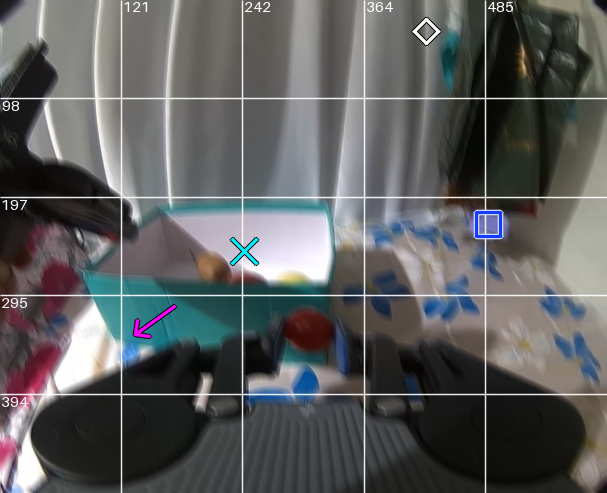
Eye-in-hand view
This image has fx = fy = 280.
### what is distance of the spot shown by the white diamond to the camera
39.3 cm.

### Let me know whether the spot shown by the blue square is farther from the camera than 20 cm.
Yes.

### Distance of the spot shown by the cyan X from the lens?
46.0 cm.

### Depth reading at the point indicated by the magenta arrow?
29.0 cm.

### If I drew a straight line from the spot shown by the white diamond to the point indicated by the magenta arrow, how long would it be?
70.9 cm.

